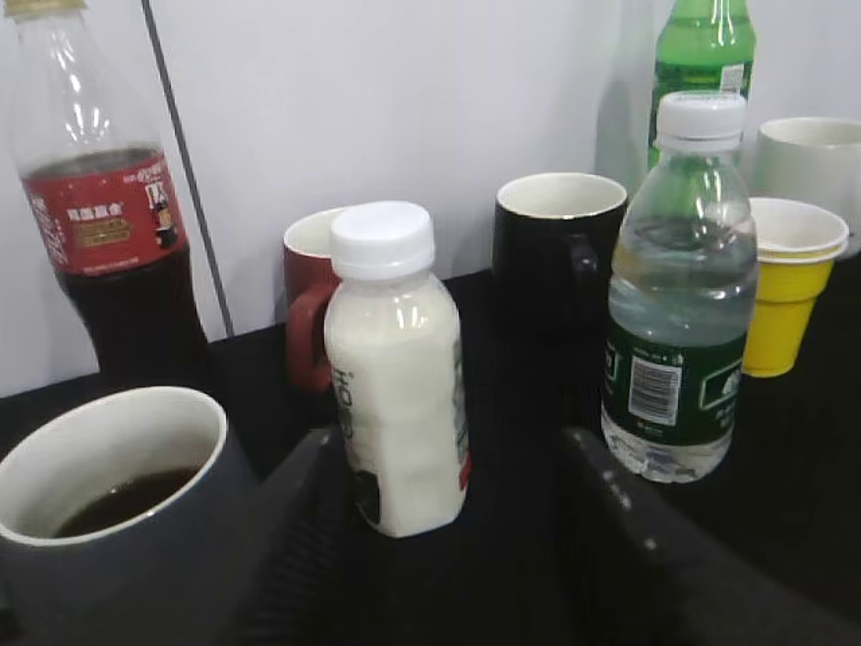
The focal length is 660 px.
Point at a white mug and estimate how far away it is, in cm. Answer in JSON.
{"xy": [809, 155], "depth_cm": 47.0}
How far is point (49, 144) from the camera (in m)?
0.280
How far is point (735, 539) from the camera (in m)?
0.277
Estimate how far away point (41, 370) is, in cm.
41.7
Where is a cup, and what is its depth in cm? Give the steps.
Position in the image: (802, 236)
Edge pixels: (792, 368), (800, 202)
Size in pixels = √((800 − 792)² + (368 − 202)²) = 166 px
Actual size ≈ 9.4 cm
Distance from the camera = focal length × actual size ÷ size in pixels = 660 × 9.4 ÷ 166 = 37.4 cm
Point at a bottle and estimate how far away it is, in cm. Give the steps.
Position in the image: (682, 285)
Edge pixels: (661, 481), (704, 93)
Size in pixels = √((704 − 661)² + (481 − 93)²) = 390 px
Actual size ≈ 17.1 cm
Distance from the camera = focal length × actual size ÷ size in pixels = 660 × 17.1 ÷ 390 = 28.9 cm
